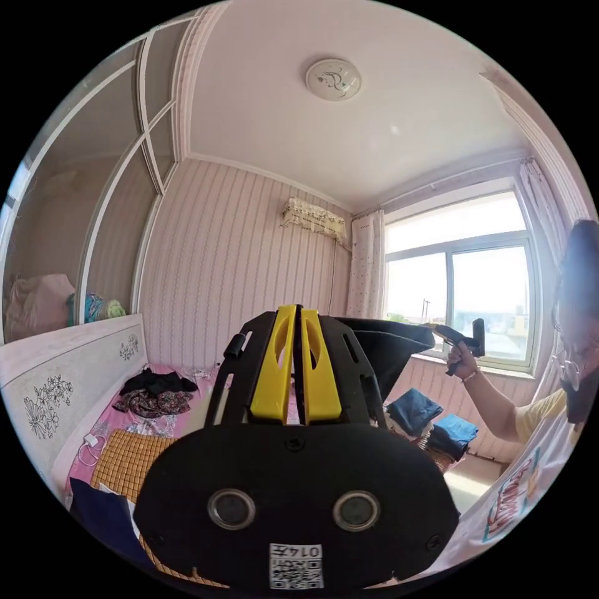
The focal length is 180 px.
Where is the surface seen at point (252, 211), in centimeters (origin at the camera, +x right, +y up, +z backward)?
(-58.8, 113.6, -191.7)

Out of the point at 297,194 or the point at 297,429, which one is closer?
the point at 297,429

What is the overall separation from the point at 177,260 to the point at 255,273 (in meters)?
0.90

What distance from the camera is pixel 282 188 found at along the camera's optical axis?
2.09 m

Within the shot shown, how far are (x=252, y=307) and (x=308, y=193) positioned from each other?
1.81 metres

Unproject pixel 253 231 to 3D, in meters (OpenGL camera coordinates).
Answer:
(-0.565, 0.877, -1.931)

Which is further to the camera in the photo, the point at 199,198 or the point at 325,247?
the point at 325,247

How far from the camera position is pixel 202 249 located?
168.8 cm

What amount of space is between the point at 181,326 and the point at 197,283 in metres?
0.48

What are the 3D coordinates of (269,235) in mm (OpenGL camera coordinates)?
(-383, 847, -2020)

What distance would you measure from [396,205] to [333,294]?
1.55 metres

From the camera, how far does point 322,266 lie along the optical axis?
7.765ft

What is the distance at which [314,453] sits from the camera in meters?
0.04

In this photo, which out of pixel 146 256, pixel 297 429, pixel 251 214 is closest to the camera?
pixel 297 429

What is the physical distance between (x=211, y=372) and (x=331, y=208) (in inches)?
107.35

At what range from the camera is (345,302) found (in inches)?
101.27

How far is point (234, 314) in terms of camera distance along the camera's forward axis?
6.103 feet

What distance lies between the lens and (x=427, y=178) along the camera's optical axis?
57.23 inches

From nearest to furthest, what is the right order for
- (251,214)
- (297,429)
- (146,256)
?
(297,429) → (146,256) → (251,214)

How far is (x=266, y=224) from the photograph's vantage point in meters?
2.00

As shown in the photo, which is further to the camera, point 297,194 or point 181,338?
point 297,194

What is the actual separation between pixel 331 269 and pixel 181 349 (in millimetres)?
2146

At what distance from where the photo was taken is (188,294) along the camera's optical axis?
1.64 metres
